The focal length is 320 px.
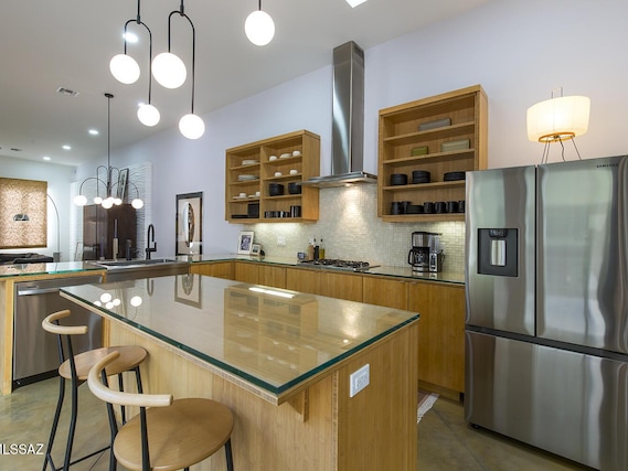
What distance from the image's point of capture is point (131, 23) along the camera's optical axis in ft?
10.2

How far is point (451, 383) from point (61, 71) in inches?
218

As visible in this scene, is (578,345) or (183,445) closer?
(183,445)

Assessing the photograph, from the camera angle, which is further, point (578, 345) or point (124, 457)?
point (578, 345)

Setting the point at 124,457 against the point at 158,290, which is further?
the point at 158,290

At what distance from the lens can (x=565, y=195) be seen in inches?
77.7

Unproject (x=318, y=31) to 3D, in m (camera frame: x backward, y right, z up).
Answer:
(-3.31, 0.04, 2.09)

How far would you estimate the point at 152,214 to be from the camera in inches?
266

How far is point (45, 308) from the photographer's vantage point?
2.74 metres

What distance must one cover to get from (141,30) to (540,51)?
3655mm

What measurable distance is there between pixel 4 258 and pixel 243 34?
320 inches

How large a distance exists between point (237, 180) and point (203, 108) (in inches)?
63.9

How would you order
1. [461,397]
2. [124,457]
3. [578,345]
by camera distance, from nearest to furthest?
[124,457]
[578,345]
[461,397]

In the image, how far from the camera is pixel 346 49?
11.8 feet

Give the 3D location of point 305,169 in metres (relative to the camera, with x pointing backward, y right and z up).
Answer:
(-3.92, -0.11, 0.80)

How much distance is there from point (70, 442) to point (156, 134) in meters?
6.49

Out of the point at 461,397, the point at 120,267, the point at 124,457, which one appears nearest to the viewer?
the point at 124,457

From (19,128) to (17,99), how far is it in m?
1.76

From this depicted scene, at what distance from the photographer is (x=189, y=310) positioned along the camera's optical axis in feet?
4.89

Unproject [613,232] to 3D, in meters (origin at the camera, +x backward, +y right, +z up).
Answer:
(-1.84, 1.62, 0.02)

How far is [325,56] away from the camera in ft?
12.5

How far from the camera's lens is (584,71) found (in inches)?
102

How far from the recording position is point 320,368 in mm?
891
